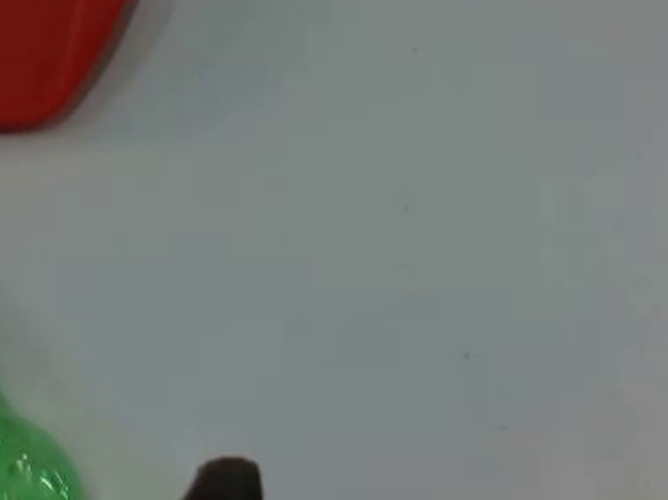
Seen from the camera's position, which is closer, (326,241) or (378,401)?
(378,401)

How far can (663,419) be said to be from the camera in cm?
44.2

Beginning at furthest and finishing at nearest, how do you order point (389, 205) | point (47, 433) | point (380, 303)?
point (389, 205) → point (380, 303) → point (47, 433)

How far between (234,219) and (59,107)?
11.2 centimetres

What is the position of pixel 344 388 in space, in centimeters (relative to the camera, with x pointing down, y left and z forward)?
(5.8, -0.4, 45.0)

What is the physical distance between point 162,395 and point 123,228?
0.310 feet

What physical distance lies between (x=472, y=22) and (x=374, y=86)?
0.247 ft

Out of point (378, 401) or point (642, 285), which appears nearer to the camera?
point (378, 401)

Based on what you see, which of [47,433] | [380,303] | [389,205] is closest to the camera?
[47,433]

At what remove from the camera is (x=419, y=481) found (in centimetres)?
42.5

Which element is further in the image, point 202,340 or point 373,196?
point 373,196

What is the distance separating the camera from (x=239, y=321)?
1.548ft

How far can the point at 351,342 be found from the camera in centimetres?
46.5

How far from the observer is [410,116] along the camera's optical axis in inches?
21.73

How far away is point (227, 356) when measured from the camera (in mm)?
460

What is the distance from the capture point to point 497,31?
1.946 feet

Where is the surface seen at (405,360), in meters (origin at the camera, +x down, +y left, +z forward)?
(0.047, -0.030, 0.460)

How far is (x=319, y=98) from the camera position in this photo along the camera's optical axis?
560 mm

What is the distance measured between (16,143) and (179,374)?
0.16 m

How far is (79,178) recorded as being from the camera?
0.53m

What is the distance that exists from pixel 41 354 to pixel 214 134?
0.482 feet

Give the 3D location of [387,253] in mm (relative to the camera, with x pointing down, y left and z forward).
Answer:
(2, -24, 496)

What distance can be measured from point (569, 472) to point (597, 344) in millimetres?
63
